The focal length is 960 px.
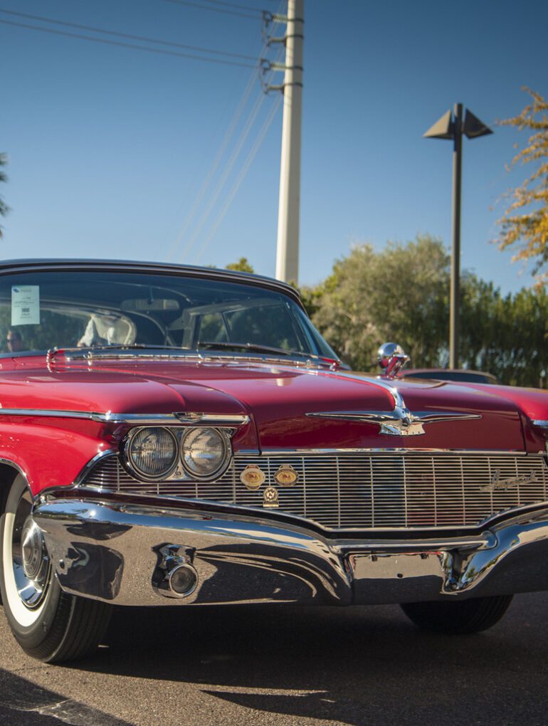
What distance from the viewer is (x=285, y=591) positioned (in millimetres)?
2988

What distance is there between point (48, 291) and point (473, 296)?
95.7ft

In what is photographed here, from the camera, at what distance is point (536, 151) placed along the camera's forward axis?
18938 mm

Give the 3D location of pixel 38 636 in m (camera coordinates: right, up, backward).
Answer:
(-0.81, -0.94, -3.30)

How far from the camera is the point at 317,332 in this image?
5.05m

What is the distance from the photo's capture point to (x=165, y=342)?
175 inches

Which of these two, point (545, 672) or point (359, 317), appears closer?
point (545, 672)

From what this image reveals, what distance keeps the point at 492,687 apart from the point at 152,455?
56.3 inches

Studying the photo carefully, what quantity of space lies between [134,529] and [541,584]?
145 centimetres

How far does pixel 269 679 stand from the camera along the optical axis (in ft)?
10.8

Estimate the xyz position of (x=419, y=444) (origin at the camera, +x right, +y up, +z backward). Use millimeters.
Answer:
(487, -272, -3205)

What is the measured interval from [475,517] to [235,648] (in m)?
1.11

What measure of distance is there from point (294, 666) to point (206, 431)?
1.03m

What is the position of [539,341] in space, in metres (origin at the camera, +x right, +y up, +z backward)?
(8.50, 0.70, -30.75)

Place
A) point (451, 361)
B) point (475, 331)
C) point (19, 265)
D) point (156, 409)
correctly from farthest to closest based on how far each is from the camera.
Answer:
point (475, 331), point (451, 361), point (19, 265), point (156, 409)

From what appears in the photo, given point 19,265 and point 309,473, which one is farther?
point 19,265

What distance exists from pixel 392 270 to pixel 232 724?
32.1 metres

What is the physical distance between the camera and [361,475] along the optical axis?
3.14 meters

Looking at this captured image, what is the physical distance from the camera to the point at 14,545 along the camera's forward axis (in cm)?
364

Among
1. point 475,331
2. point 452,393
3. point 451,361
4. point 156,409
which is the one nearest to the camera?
point 156,409

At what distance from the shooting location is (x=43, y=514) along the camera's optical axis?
3068mm

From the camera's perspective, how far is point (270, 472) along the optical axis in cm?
306
